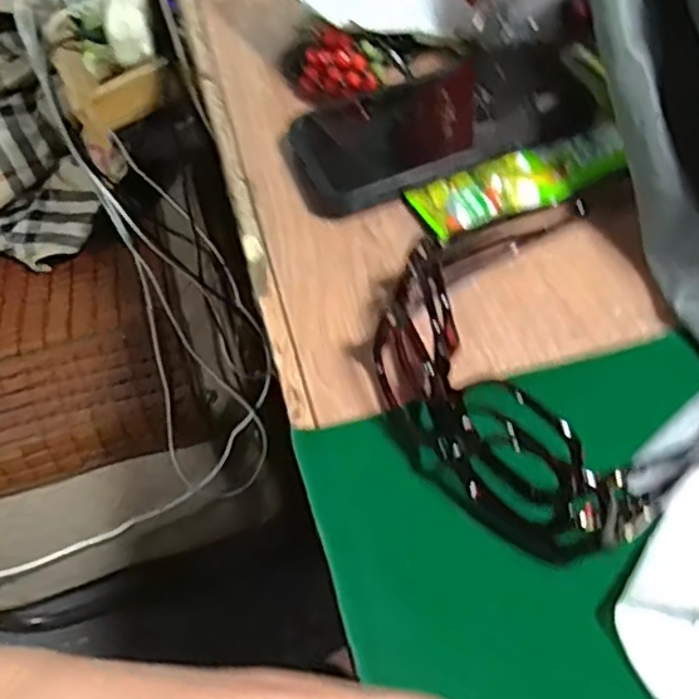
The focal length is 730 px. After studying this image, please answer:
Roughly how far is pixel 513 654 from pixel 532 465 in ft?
0.245

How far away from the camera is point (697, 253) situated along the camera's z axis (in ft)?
1.137

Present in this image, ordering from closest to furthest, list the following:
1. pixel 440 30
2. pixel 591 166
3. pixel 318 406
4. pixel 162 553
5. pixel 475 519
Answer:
pixel 475 519, pixel 318 406, pixel 591 166, pixel 440 30, pixel 162 553

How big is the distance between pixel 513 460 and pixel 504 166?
18.4cm

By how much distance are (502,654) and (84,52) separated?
591mm

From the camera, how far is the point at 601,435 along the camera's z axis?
1.089 ft

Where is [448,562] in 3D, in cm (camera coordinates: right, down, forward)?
(4.1, 8.9, 30.7)

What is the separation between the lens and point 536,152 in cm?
41.2

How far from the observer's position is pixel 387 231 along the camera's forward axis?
0.400 m

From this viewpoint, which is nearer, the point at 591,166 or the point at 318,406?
the point at 318,406

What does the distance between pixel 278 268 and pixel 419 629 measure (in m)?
0.196

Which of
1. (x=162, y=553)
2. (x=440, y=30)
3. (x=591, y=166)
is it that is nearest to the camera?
(x=591, y=166)

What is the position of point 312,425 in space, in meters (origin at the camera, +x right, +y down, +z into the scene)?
(-0.017, 0.036, 0.345)

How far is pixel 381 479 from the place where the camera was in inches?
12.79

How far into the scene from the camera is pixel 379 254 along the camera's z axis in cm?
39.4

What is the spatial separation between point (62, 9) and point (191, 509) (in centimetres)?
57.4

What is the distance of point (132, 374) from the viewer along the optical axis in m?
0.831

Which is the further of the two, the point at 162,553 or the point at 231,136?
the point at 162,553

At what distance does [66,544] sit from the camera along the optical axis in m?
0.890

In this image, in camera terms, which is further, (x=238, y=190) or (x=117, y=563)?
(x=117, y=563)

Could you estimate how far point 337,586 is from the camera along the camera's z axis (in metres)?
0.298

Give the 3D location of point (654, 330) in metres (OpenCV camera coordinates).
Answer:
(0.150, -0.010, 0.361)

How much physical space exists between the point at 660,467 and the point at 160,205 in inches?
29.77
